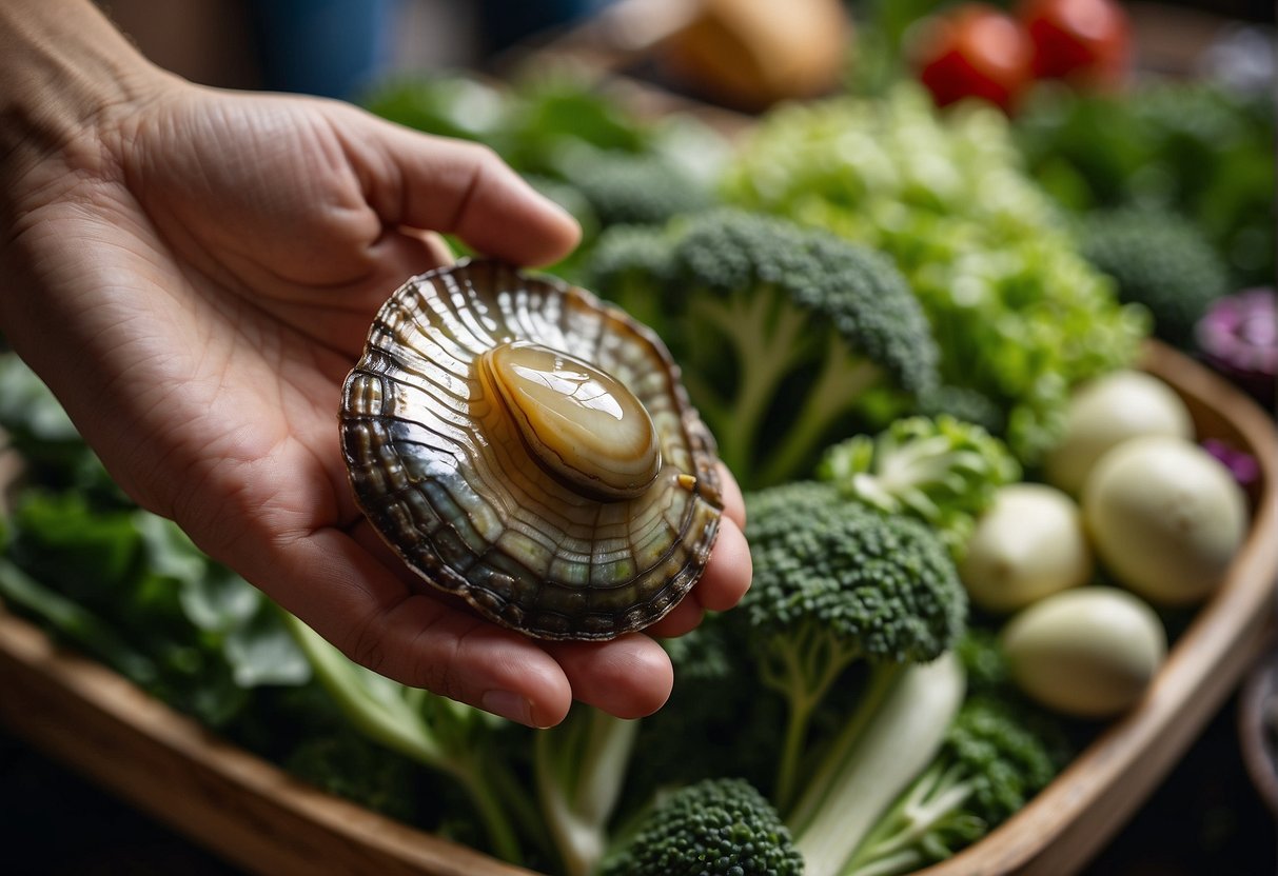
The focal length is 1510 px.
Query: whether the abalone meat is farther from the viewer than the green vegetable seen at (949,243)
Result: No
Query: whether the round white vegetable seen at (1164,517) is farther from the viewer than the point at (637,594)
Result: Yes
Query: whether the point at (489,688) is farther from the viewer than the point at (701,721)
Result: No
Query: Is the point at (16,533) in excess of 100 cm from the lens?
Result: No
